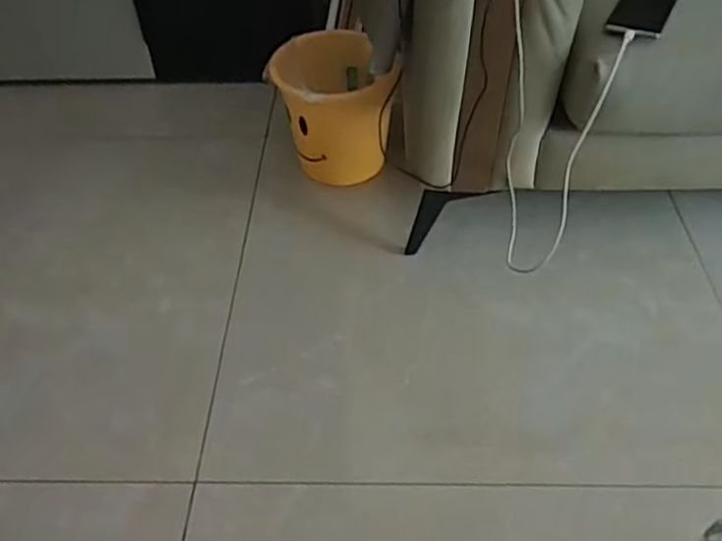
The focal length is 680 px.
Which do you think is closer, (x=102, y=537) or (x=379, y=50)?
(x=102, y=537)

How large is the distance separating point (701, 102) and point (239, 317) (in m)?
0.74

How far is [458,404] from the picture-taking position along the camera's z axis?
99.3 cm

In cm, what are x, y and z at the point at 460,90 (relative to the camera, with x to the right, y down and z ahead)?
(13.8, -24.9, 93.8)

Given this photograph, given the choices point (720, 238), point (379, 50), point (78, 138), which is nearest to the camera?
point (379, 50)

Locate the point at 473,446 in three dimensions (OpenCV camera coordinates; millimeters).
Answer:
(158, 246, 949)

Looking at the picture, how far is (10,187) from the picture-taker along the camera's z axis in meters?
1.34

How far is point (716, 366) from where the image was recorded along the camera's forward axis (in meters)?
0.97

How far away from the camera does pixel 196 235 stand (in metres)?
1.21

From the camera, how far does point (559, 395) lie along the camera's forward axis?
947mm

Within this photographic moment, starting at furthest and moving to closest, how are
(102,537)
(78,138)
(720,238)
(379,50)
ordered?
(78,138)
(720,238)
(379,50)
(102,537)

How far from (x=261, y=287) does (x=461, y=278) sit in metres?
0.34

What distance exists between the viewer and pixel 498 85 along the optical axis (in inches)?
36.03

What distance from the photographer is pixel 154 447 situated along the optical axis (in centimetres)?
92.4

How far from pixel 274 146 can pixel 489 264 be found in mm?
523

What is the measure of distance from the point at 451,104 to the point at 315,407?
1.561 feet

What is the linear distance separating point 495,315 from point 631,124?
34.8 centimetres

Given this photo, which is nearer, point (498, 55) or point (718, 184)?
point (498, 55)

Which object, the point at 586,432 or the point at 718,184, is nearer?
the point at 586,432

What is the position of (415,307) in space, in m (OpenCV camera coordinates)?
(0.089, 0.060, 1.101)

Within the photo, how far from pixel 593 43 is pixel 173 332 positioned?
29.05 inches

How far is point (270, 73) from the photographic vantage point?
3.826 feet

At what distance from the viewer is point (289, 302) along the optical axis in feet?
3.65
